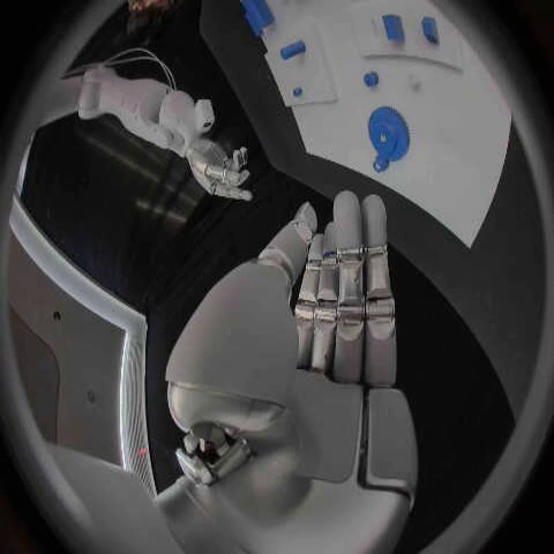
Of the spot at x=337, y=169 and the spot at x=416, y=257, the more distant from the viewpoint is the spot at x=337, y=169.
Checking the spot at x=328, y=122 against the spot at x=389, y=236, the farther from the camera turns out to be the spot at x=389, y=236.
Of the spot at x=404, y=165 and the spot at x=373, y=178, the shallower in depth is the spot at x=404, y=165.
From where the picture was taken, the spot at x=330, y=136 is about 24.4 cm away.
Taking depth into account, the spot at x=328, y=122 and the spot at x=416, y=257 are 25.9 cm apart.
